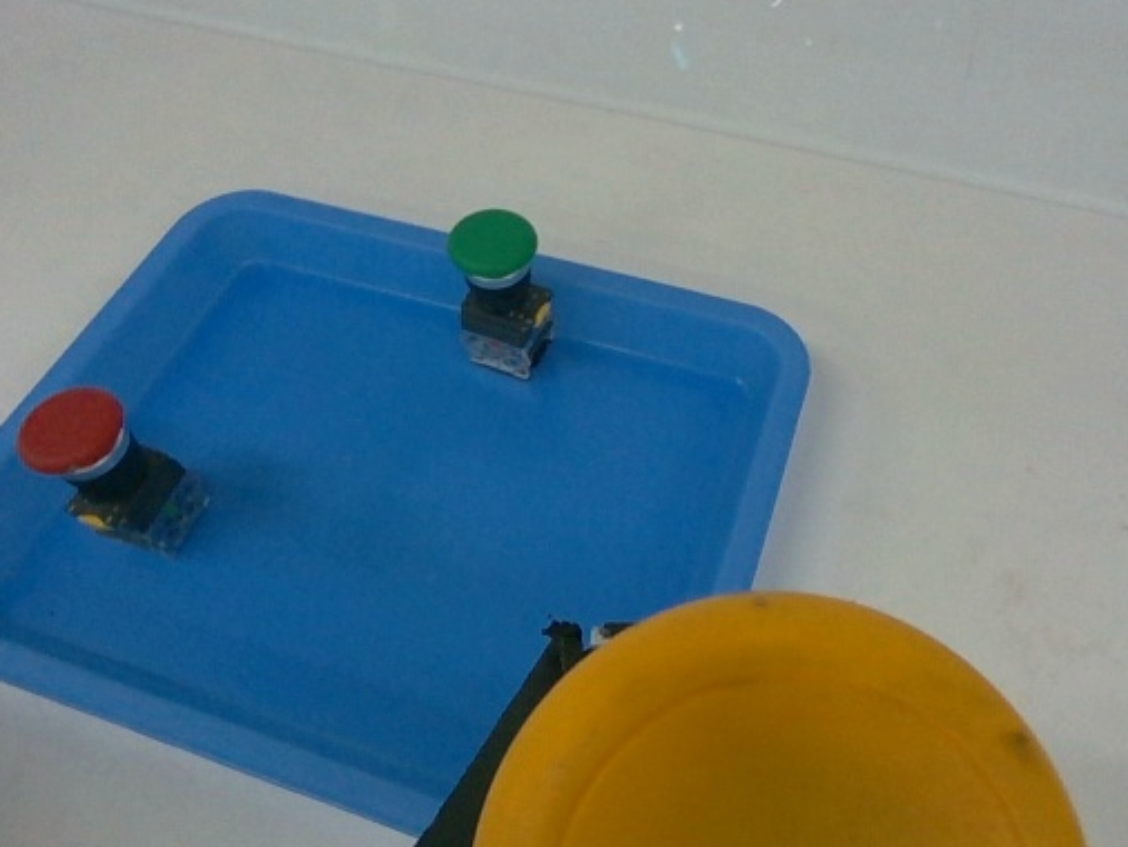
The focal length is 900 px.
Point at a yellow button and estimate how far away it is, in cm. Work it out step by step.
Pixel: (785, 803)
Edge pixels: (491, 787), (1064, 787)
Apparent span = 1064 − 491 = 573 px
Physical span ≈ 4.3 cm
Depth = focal length × physical span ÷ apparent span = 900 × 4.3 ÷ 573 = 6.8 cm
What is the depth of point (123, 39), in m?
0.599
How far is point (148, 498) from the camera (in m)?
0.357
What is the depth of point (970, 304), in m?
0.460
